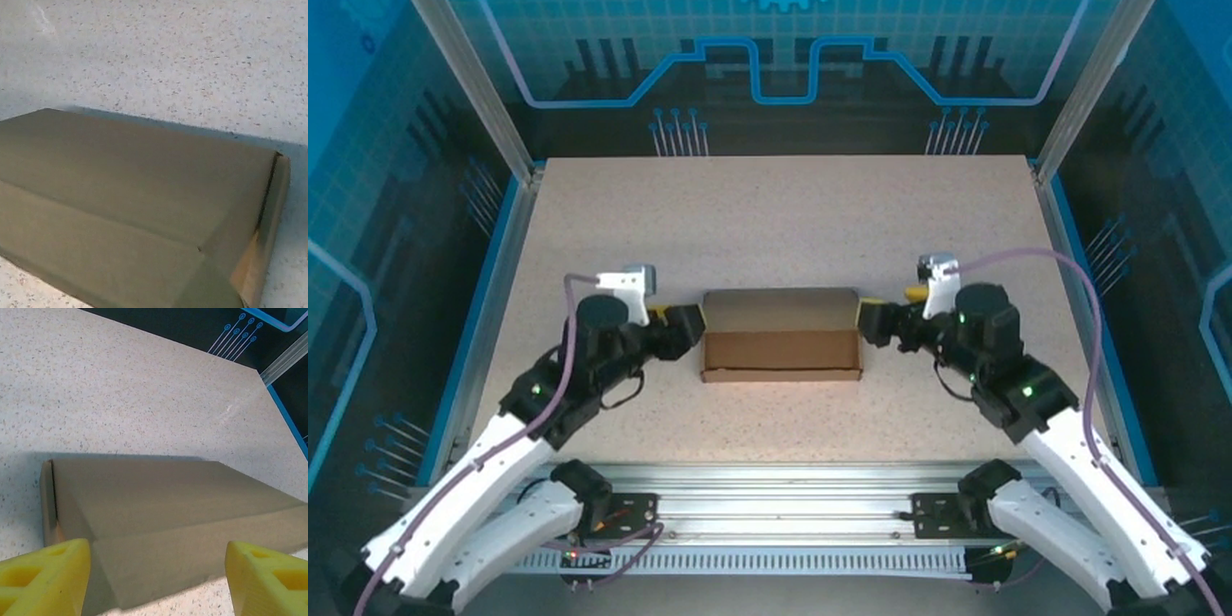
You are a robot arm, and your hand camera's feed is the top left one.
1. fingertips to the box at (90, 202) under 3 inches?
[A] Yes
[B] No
[B] No
